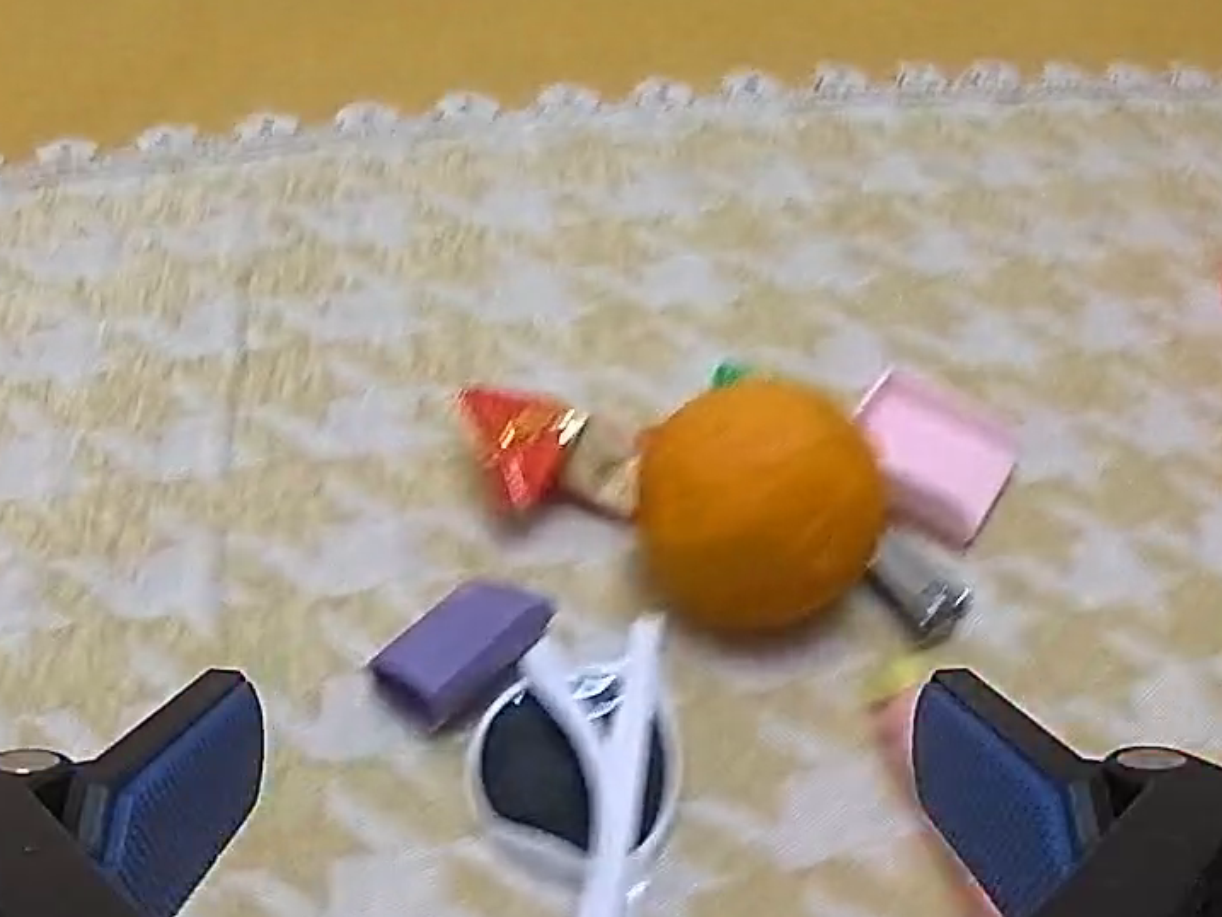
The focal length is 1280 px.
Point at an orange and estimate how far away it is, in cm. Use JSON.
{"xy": [757, 484], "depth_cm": 25.4}
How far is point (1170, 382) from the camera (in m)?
0.36
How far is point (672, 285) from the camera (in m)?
0.37
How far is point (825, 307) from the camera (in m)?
0.37
